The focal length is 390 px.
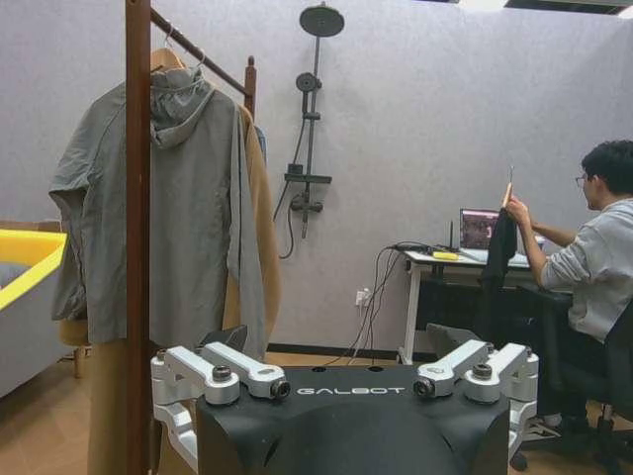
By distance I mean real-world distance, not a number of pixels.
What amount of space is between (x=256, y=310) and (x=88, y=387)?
1.557 metres

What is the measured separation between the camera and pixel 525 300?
1559 mm

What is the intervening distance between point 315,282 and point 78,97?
1827 mm

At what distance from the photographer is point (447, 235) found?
2433 mm

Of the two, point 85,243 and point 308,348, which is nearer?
point 85,243

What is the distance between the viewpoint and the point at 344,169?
7.821ft

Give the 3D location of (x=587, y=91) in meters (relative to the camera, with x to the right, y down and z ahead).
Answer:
(1.624, -0.918, 2.325)

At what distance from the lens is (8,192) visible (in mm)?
2400

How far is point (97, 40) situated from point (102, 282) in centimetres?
201.6

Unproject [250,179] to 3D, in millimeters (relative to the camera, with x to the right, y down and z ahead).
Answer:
(-167, -160, 975)

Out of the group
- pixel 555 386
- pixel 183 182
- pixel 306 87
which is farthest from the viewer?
pixel 306 87

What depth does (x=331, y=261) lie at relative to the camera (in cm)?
245.2

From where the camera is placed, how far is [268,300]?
40.41 inches

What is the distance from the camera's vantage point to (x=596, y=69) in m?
2.309

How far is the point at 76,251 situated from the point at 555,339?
1.600 metres

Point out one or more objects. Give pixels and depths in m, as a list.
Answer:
- dark drape (499, 257): 1.516 m

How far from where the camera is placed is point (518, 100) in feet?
7.650

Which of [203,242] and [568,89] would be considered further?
[568,89]
